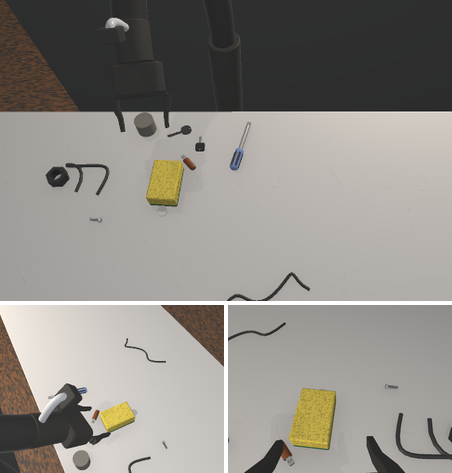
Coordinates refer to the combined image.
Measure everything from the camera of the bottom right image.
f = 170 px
[INFO] less depth (the bolt near (390,387) vs the plug near (287,455)): The plug.
[INFO] closer to camera (point (332,390) vs the sponge near (313,419)): The sponge near (313,419).
[INFO] depth reading for point (368,344): 406 mm.
